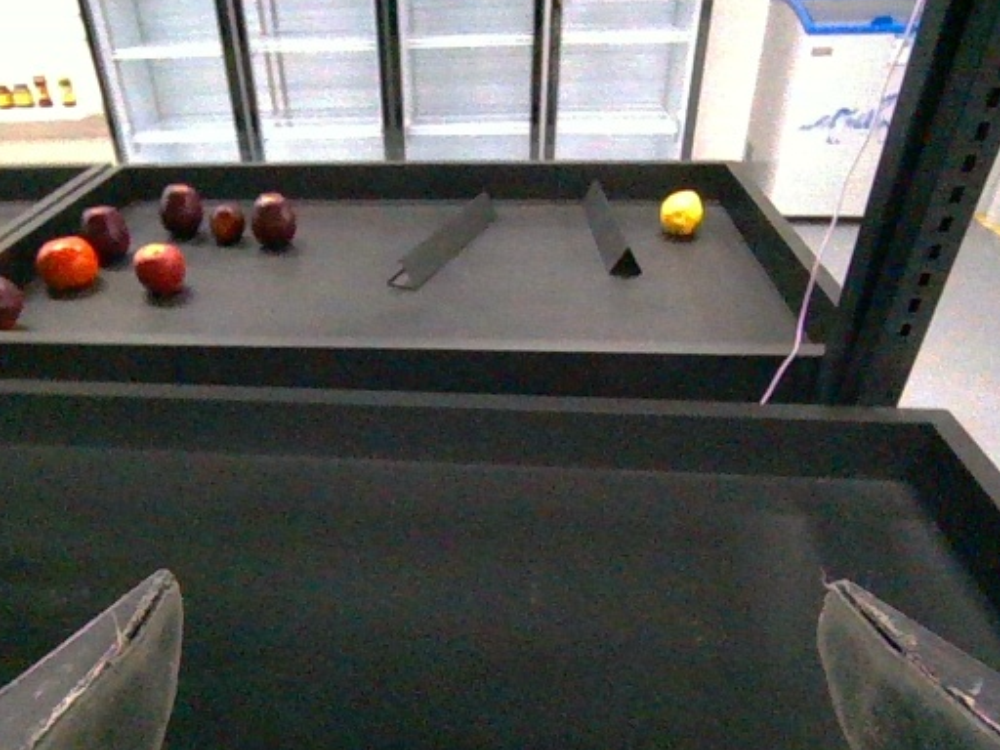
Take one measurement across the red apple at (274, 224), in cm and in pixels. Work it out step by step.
True size ≈ 9.7 cm
Endpoints: (274, 192), (274, 249)
Size in pixels = 249 − 192 = 57 px
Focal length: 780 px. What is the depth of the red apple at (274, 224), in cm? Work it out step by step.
Depth = focal length × true size ÷ size in pixels = 780 × 9.7 ÷ 57 = 132.7 cm
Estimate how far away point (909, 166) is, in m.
0.680
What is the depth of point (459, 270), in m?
1.253
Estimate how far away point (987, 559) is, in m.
0.651
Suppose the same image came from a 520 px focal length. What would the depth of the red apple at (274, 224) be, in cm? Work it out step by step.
Depth = focal length × true size ÷ size in pixels = 520 × 9.7 ÷ 57 = 88.5 cm
